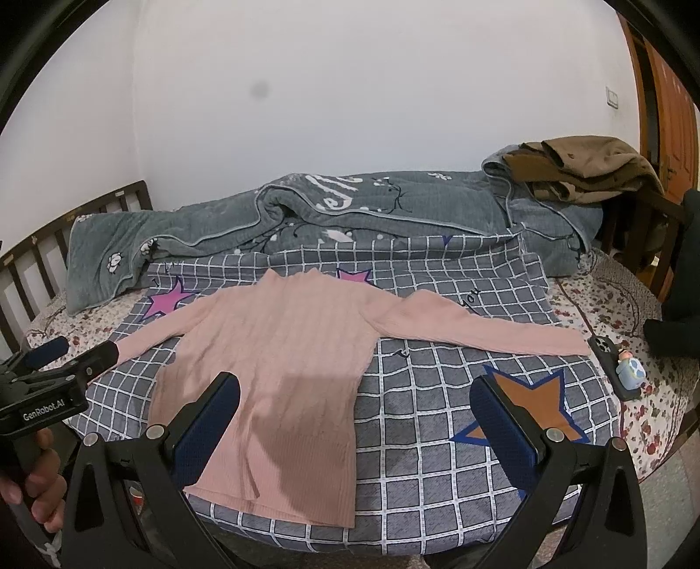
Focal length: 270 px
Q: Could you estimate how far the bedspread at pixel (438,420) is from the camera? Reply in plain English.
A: I'd say 0.284 m.
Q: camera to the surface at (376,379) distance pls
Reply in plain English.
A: About 0.351 m.
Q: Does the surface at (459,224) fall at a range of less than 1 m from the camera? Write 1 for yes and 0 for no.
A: 1
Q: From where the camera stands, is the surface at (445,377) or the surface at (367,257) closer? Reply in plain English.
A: The surface at (445,377) is nearer the lens.
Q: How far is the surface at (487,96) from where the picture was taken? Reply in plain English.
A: 0.703 m from the camera.
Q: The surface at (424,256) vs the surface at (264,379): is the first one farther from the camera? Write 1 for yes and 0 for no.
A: 1
